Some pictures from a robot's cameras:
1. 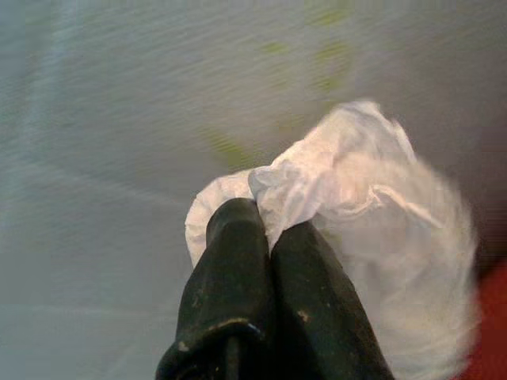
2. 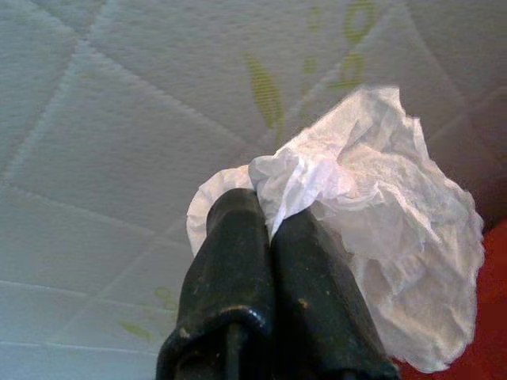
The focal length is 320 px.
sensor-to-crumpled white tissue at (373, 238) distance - 9.8 centimetres
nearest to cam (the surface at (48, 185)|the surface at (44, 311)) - the surface at (48, 185)
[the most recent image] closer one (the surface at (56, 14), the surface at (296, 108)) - the surface at (56, 14)
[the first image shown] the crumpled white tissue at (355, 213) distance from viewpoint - 9.7 centimetres
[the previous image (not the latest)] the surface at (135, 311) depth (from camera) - 20.5 centimetres
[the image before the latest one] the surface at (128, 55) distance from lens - 9.6 centimetres
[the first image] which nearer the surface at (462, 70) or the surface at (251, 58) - the surface at (251, 58)
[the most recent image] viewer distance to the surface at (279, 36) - 14.6 centimetres
